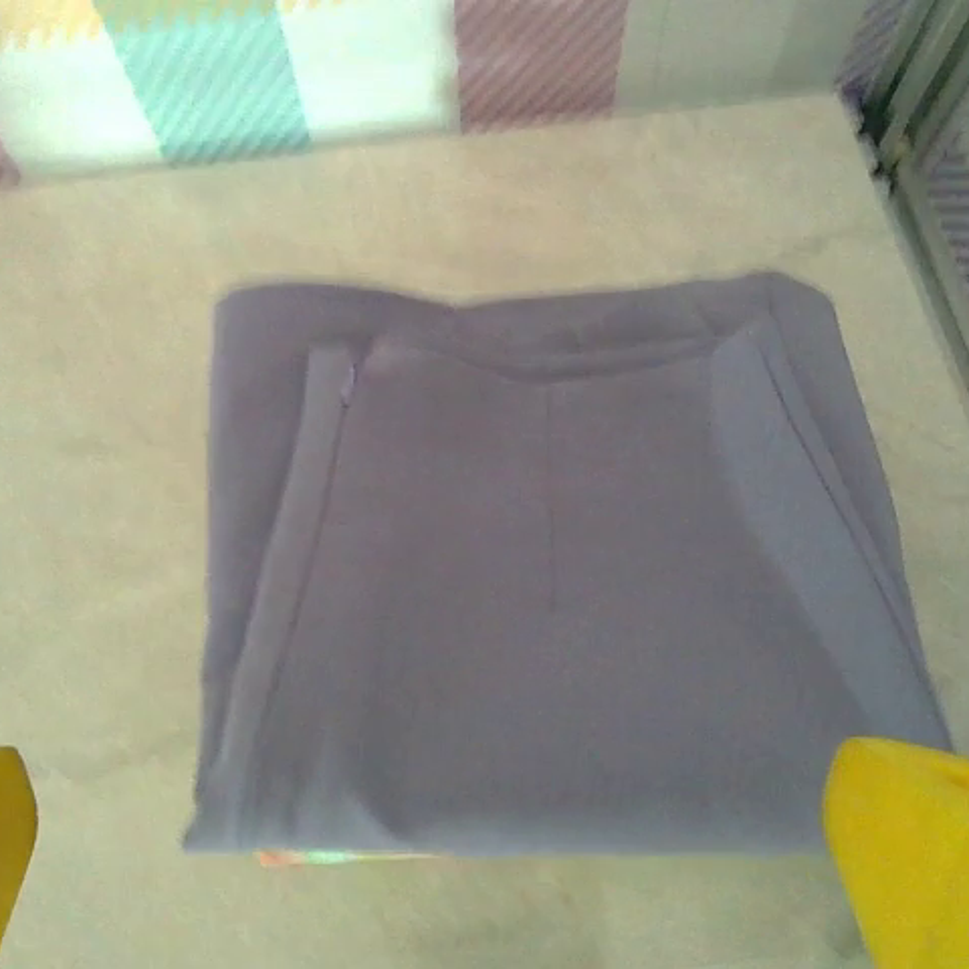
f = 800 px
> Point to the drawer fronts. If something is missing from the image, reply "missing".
missing
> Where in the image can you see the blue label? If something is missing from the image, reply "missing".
missing
> Is the grey-lavender skirt at column 554, row 606 less than 0.4 m from the gripper's fingertips? Return a boolean. If something is missing from the image, reply "missing".
true
